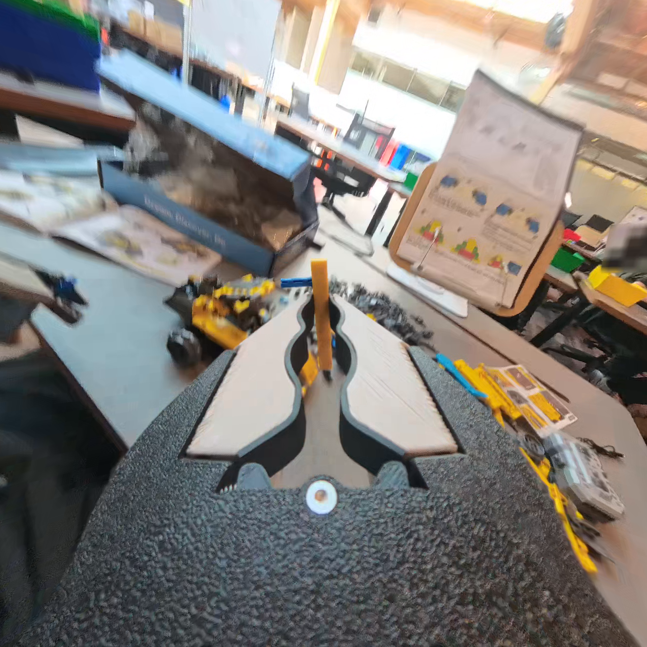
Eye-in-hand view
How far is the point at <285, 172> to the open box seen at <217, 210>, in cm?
Just about 15.7 centimetres.

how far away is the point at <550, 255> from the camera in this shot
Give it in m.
Depth: 0.588 metres.

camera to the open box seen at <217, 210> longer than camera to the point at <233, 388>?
Yes.

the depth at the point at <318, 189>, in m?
Looks like 2.754 metres.

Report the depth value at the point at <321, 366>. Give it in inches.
Looks like 6.5 inches.

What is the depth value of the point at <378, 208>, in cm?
Close to 211.1 centimetres.

